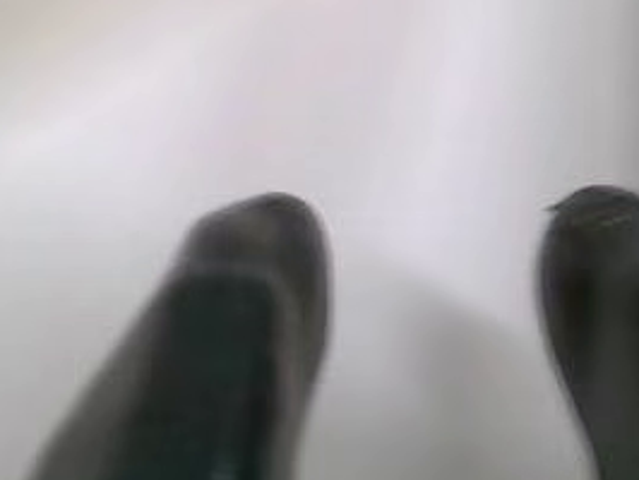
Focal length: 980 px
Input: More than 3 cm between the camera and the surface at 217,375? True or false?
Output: true
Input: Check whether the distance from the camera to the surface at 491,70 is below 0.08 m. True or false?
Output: false
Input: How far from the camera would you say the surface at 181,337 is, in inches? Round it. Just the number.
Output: 3
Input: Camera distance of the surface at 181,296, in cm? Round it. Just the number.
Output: 7
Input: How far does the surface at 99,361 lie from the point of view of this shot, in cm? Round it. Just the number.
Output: 10
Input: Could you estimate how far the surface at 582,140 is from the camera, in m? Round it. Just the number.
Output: 0.13
